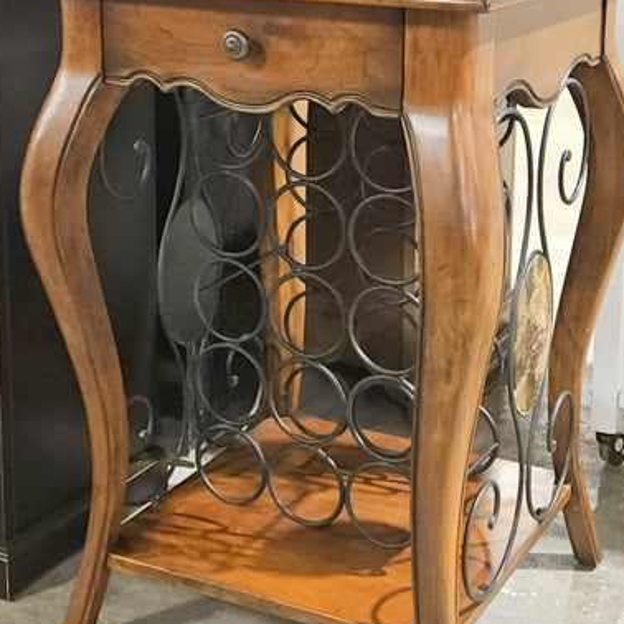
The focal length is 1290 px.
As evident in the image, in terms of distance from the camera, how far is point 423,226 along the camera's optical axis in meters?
1.35

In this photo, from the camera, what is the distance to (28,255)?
6.15 feet

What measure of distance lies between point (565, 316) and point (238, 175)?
554 mm

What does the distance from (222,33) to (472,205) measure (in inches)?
13.8

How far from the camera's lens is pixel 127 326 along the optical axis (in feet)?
6.91

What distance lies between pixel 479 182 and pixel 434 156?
0.05 metres

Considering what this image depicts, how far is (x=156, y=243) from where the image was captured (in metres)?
2.15

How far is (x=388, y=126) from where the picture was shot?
2.18 meters

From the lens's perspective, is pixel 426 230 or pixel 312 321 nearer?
pixel 426 230

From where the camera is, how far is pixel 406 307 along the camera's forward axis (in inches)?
91.4

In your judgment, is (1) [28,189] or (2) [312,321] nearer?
(1) [28,189]

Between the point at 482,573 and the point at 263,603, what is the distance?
30cm

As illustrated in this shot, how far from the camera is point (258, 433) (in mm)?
2152

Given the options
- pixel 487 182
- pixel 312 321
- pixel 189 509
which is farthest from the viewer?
pixel 312 321

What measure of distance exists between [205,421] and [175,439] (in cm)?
6

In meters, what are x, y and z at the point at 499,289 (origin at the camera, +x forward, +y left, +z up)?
(1.37, -0.20, 0.02)

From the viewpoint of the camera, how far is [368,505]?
1918mm

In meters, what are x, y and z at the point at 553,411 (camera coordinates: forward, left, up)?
(1.93, -0.36, -0.15)

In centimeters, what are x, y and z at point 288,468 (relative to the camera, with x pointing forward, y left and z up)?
(203, 4, -25)

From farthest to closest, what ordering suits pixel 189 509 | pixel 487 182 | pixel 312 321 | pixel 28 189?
1. pixel 312 321
2. pixel 189 509
3. pixel 28 189
4. pixel 487 182

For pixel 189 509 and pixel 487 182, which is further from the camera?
pixel 189 509

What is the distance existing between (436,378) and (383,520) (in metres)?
0.53

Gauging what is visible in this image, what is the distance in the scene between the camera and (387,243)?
2.27 meters
